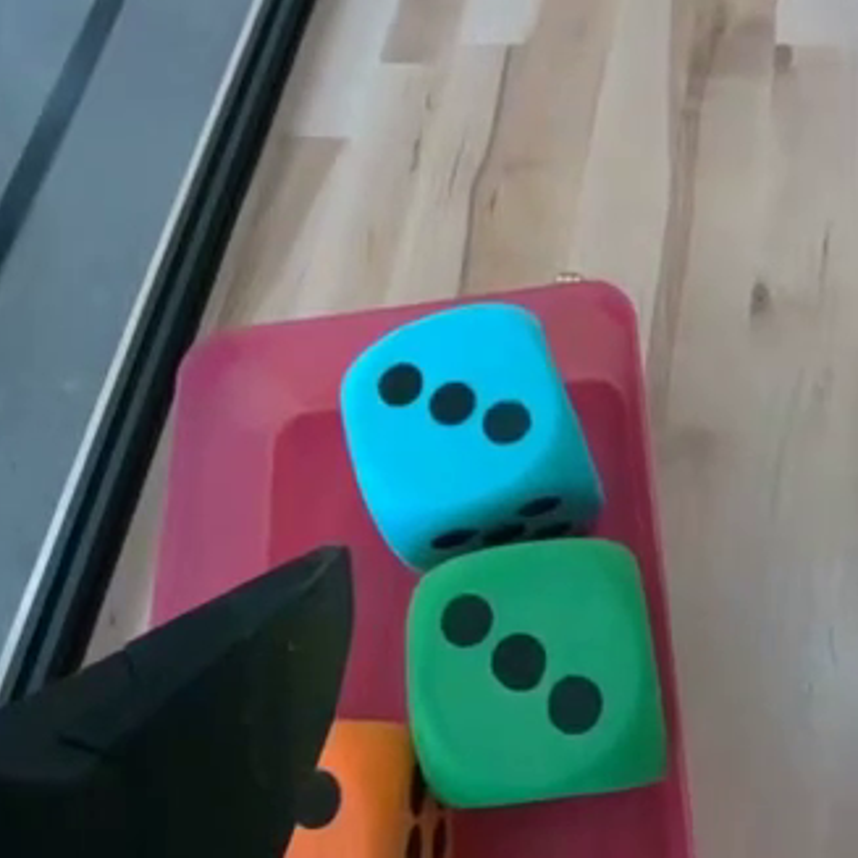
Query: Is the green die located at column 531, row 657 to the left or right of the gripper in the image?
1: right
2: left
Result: 2
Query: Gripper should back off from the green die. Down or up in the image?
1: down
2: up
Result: 2
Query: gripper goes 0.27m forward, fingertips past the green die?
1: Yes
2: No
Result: 1
